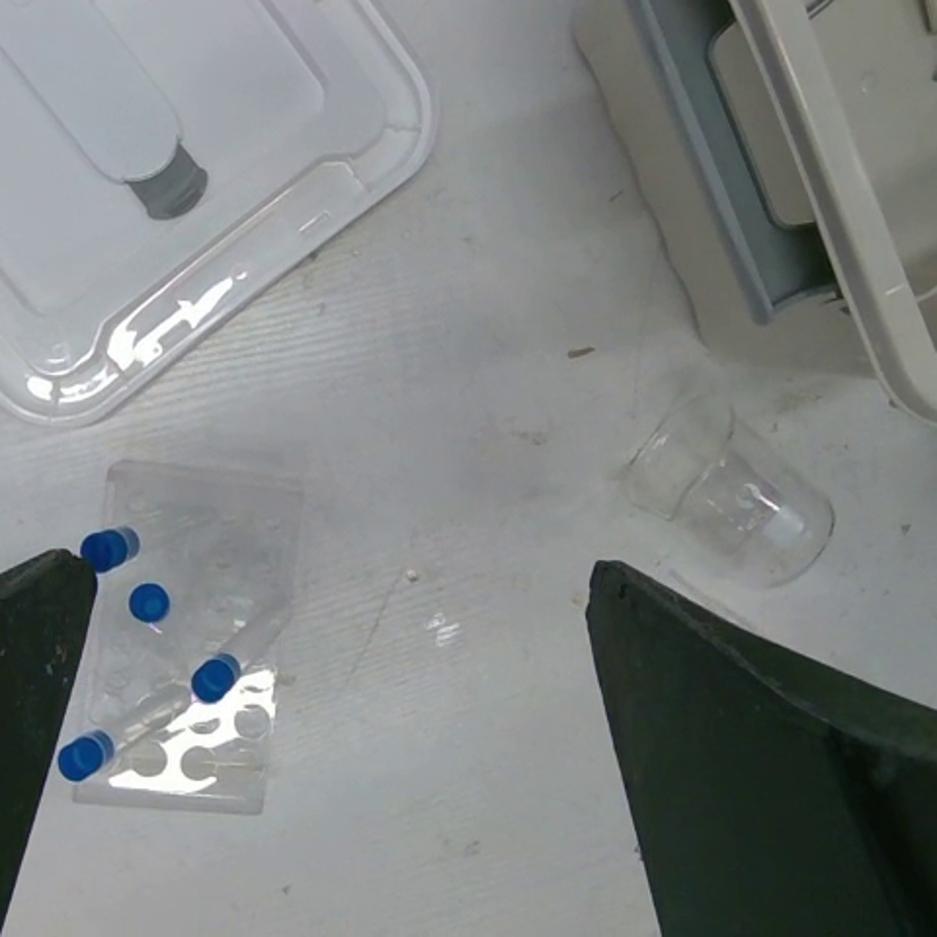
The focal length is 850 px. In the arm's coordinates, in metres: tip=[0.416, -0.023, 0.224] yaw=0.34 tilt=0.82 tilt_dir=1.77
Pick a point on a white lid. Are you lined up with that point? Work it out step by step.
White lid: pixel (8, 131)
Where the gripper would land if lowered vertically: (285, 480)
Offset right in the picture ≈ -0.109 m
Offset up in the picture ≈ 0.139 m
Picture right, in the arm's axes = (cos(yaw), sin(yaw)) = (cos(0.34), sin(0.34)) = (0.943, 0.333)
Picture up, in the arm's axes = (-sin(yaw), cos(yaw)) = (-0.333, 0.943)
Move = offset right * picture right + offset up * picture up = -0.109 * (0.943, 0.333) + 0.139 * (-0.333, 0.943) = (-0.149, 0.095) m
Goal = tip + move = (0.416, -0.023) + (-0.149, 0.095) = (0.267, 0.072) m
Distance to move = sqrt((-0.149)^2 + 0.095^2) = 0.177 m
Lined up (within 0.02 m)? 0.177 >= 0.02, so no
